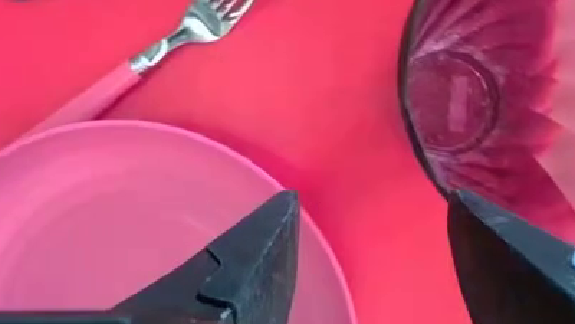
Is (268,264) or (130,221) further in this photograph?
(130,221)

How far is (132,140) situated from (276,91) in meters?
0.085

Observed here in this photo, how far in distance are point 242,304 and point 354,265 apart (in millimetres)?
229

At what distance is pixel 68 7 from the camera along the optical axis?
29.2cm

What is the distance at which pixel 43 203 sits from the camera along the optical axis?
0.950ft

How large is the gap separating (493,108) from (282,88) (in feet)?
0.403

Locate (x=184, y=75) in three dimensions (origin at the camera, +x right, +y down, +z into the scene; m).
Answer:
(-0.061, -0.052, 0.286)

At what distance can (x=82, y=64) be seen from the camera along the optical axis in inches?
11.54

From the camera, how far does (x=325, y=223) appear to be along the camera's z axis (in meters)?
0.282

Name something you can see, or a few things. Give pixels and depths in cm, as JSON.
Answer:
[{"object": "fork", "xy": [135, 64], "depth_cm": 28.0}]

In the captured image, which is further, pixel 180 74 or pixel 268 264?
pixel 180 74

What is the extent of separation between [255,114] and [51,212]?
0.433 ft

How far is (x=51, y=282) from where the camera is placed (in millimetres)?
296

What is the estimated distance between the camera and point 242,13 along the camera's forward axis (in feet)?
0.908

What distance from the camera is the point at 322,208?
11.09 inches

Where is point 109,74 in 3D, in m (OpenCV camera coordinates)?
(-0.103, -0.052, 0.283)

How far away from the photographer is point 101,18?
29.0 cm
